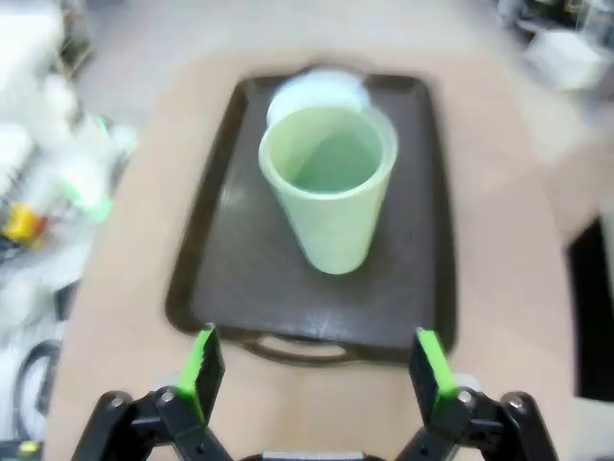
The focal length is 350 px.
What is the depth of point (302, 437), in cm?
28.4
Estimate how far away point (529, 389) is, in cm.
27.4
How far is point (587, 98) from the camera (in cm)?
156.6
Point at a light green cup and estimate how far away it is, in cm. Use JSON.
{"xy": [327, 158], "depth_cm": 28.6}
